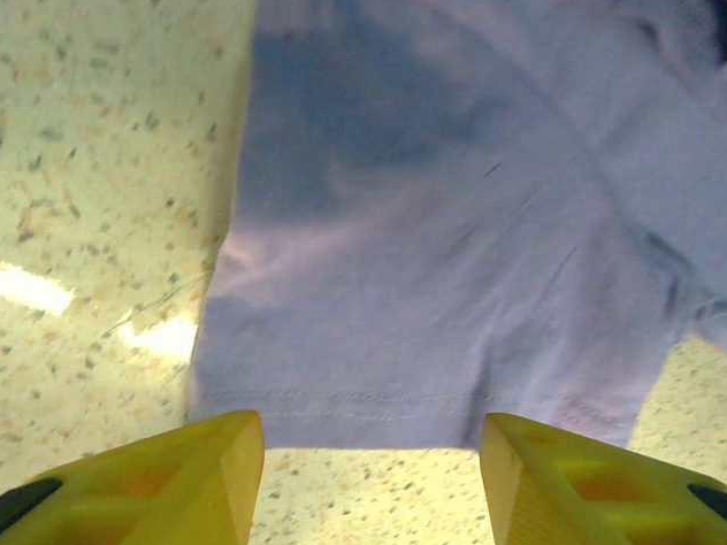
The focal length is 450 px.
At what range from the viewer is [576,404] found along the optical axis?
191 mm

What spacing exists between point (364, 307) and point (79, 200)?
0.08 metres

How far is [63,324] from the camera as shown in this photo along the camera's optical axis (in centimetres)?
11.3

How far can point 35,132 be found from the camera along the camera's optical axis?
0.322 feet

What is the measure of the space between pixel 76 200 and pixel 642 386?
22.9 centimetres

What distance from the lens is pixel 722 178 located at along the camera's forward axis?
0.17 m

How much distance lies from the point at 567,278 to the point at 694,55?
0.09m

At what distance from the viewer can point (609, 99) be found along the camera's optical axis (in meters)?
0.14

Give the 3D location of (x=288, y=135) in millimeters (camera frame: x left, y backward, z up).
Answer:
(19, -115, 35)

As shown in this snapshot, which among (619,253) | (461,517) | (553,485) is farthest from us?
(461,517)

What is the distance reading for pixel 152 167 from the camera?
10.8 cm

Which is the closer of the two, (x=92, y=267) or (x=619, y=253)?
(x=92, y=267)

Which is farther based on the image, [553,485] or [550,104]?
[550,104]

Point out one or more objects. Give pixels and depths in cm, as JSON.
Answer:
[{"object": "sleeve hem", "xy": [365, 403], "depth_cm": 15.3}]

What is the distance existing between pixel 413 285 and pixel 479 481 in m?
0.10

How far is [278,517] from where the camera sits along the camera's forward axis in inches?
6.24

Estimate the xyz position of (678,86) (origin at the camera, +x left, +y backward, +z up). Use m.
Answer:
(-0.108, -0.151, 0.064)

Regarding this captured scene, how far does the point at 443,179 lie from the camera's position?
0.13 m
